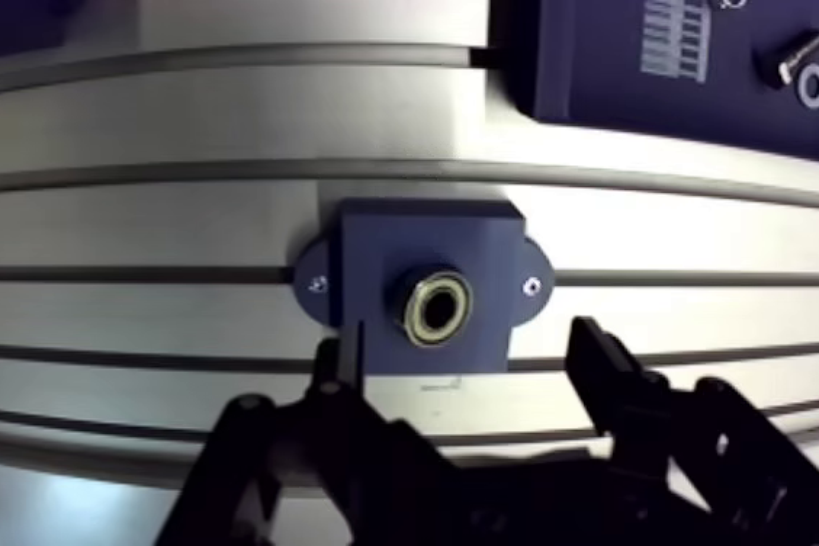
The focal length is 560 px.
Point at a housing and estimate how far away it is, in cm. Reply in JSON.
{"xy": [384, 247], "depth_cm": 22.5}
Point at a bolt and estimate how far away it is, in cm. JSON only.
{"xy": [786, 61], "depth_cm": 19.2}
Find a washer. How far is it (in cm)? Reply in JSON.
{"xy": [812, 89], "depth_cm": 20.9}
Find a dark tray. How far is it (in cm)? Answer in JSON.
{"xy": [689, 103], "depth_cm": 21.6}
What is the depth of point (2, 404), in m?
0.289
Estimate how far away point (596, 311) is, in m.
0.267
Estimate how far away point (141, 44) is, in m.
0.210
